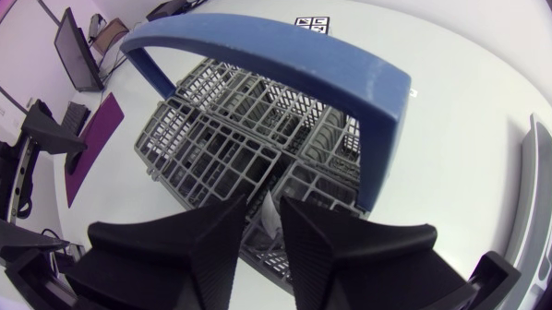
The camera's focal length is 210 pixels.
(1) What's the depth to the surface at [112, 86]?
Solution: 57.1 cm
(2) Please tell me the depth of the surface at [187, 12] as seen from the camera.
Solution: 65.0 cm
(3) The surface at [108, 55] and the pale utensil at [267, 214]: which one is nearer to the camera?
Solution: the pale utensil at [267, 214]
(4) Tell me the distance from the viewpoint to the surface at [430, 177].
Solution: 20.9 cm
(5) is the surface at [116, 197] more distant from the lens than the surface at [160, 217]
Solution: yes
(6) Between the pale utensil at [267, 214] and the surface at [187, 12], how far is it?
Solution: 87.9 cm
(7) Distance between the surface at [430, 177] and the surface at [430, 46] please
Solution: 27.4 cm
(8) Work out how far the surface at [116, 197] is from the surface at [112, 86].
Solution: 50.6 cm
